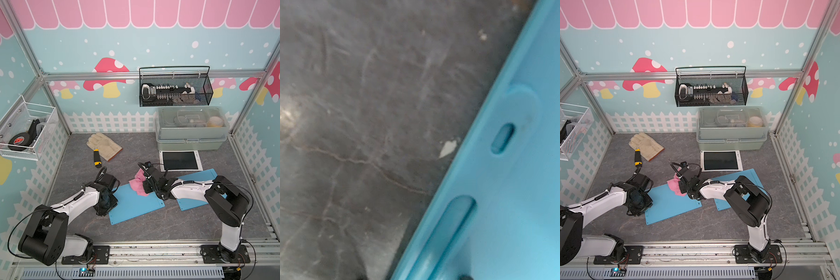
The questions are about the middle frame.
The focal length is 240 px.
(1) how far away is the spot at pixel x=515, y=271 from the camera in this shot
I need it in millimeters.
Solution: 92 mm or so.
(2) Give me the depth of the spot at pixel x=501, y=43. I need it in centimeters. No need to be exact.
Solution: Looks like 7 cm.
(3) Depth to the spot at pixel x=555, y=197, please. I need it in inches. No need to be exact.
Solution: I'd estimate 3 in.
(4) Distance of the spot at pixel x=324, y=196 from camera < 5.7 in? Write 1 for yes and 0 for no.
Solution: 1
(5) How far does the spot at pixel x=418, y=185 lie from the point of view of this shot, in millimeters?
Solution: The depth is 77 mm.
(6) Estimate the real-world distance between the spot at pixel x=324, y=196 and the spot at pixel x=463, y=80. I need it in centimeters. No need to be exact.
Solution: About 5 cm.
